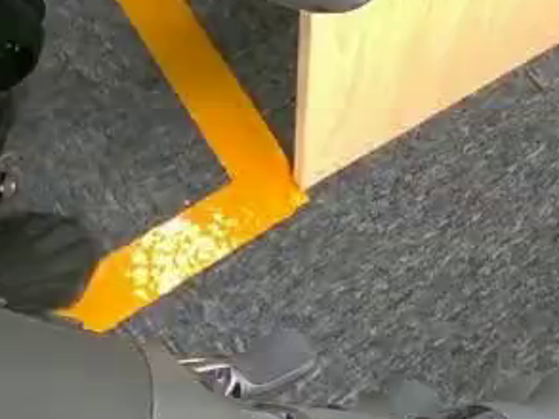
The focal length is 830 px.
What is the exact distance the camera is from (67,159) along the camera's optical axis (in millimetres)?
808

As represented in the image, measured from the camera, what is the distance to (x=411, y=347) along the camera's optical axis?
2.427 feet

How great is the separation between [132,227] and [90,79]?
0.530ft

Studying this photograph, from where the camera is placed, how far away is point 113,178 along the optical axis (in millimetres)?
803

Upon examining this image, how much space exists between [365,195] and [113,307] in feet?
0.816

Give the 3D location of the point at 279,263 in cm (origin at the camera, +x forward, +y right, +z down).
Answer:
(77.0, 0.3, 4.9)

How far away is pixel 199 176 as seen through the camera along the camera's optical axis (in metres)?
0.805

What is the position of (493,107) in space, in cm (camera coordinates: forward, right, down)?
(81.5, 21.7, -10.4)

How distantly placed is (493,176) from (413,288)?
5.51 inches

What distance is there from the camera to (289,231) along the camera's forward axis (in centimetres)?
78.1

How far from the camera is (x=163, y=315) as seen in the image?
2.488 ft

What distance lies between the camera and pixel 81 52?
850 millimetres

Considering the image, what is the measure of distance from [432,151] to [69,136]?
346 mm

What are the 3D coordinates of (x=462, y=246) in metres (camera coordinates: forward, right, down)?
(0.770, 0.174, 0.035)

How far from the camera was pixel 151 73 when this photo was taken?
0.843 m

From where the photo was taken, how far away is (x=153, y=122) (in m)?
0.824
